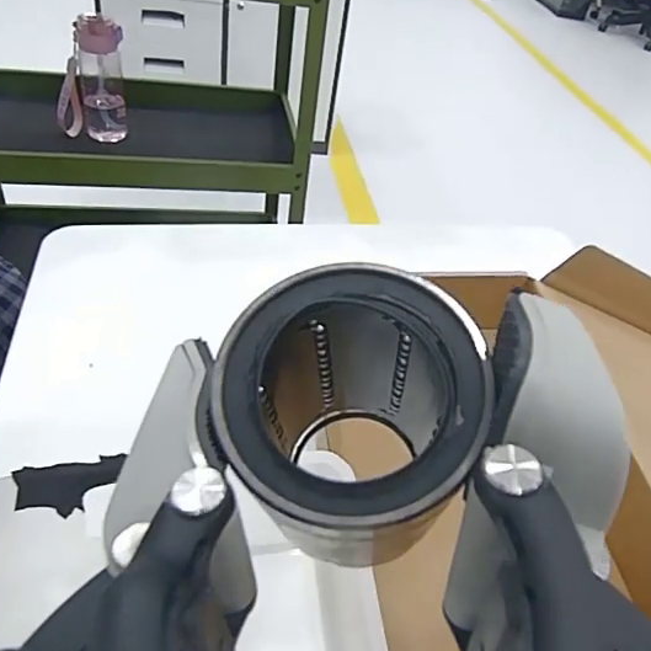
Estimate the bearing's real width, not how big it looks in the image. In m, please. -> 0.051 m
depth from camera for the bearing
In m, please. -> 0.096 m
